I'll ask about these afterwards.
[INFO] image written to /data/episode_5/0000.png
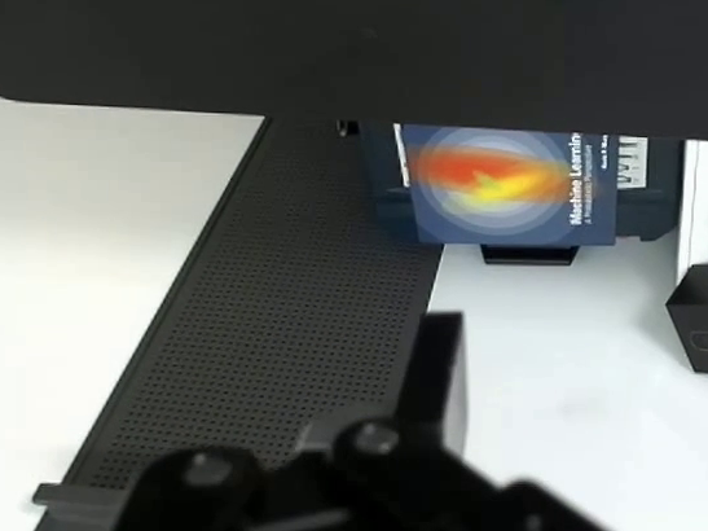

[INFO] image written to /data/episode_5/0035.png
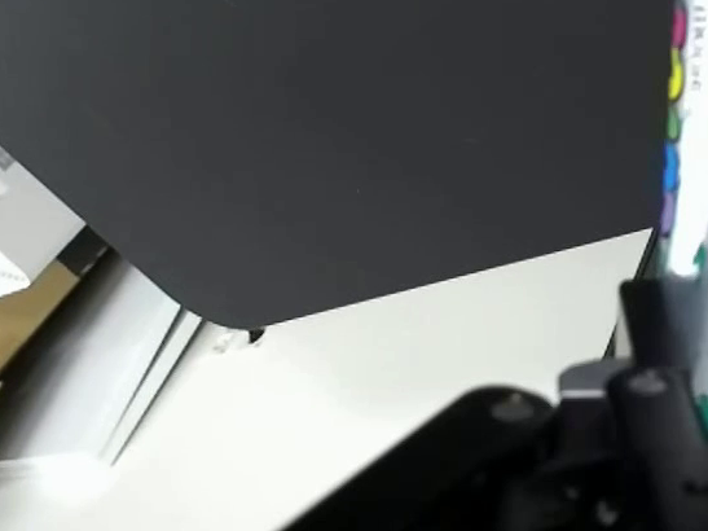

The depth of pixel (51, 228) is 155.8 cm.
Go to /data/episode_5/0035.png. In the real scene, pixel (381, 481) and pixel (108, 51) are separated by 49.6 cm, point to point.
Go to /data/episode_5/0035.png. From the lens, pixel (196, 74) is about 54.0 cm away.
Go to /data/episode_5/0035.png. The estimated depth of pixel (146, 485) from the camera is 166.6 cm.
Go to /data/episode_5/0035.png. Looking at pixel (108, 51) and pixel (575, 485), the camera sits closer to pixel (575, 485).
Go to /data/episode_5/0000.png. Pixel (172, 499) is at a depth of 10.9 cm.
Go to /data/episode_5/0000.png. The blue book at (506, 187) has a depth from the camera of 106.1 cm.
